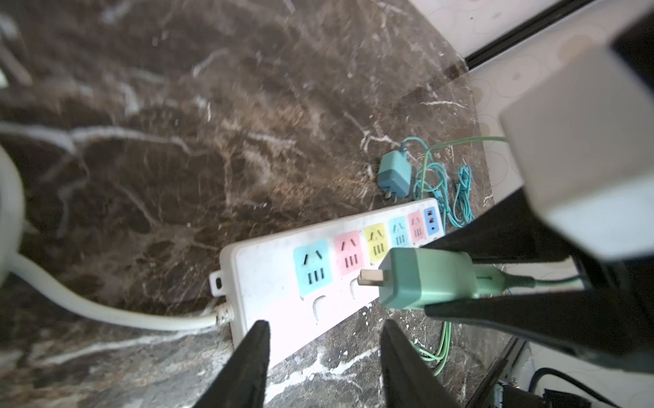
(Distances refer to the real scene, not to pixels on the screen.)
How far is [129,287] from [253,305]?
0.232 feet

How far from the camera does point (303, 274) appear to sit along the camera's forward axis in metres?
0.174

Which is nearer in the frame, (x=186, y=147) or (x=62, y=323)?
(x=62, y=323)

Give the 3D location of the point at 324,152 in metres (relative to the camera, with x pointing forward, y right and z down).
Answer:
(0.249, 0.000, -0.052)

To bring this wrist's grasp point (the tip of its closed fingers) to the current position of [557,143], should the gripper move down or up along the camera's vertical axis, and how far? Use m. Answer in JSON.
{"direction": "up", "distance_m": 0.062}

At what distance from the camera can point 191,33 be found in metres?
0.179

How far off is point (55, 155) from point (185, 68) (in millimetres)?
95

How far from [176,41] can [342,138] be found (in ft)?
0.566

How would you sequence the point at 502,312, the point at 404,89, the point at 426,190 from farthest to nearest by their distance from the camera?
the point at 404,89 > the point at 426,190 > the point at 502,312

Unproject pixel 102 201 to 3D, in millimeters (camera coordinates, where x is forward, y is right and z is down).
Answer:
(131, -128, -1)

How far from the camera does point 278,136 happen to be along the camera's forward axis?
0.215 m

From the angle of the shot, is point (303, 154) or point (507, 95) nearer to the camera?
point (303, 154)

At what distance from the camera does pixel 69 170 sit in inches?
4.93

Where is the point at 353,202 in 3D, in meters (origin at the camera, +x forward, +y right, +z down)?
(0.267, 0.034, -0.001)

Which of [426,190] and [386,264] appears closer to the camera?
[386,264]

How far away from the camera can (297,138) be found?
22.9cm

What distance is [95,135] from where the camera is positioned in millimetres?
134

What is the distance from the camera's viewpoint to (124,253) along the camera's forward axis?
0.134m

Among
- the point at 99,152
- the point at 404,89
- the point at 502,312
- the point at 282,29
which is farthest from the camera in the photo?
the point at 404,89

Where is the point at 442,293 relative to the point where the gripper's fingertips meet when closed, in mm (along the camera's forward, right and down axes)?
(25, 62, -6)

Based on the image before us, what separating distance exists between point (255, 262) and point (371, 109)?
25.9 centimetres

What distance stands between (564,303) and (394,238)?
0.560ft

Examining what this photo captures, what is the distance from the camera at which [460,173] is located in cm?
44.9

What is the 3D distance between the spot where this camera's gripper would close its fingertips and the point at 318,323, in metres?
0.088

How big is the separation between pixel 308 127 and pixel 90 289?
0.200 m

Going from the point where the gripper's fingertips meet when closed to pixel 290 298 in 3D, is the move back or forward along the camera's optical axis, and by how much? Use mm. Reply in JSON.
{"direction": "forward", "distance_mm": 68}

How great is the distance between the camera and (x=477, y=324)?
0.365 feet
